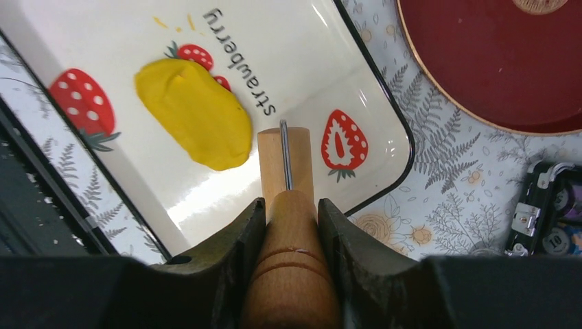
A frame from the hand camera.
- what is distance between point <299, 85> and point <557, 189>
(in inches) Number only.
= 10.3
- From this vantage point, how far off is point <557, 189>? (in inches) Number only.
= 10.9
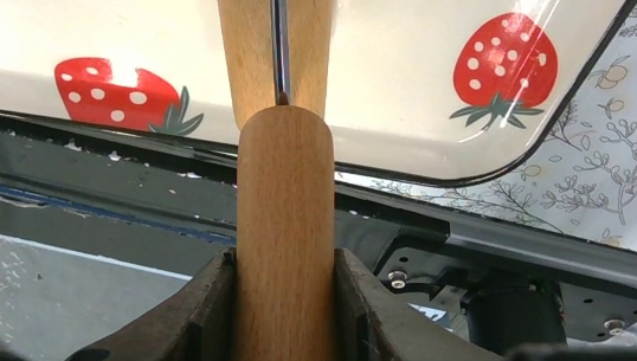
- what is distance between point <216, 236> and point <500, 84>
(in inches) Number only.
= 8.1
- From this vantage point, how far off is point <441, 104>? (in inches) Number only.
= 10.6
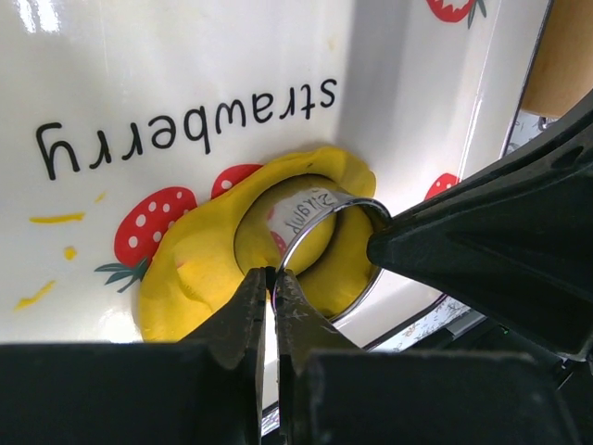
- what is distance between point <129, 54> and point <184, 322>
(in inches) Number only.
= 3.9
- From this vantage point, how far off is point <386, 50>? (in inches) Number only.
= 6.5
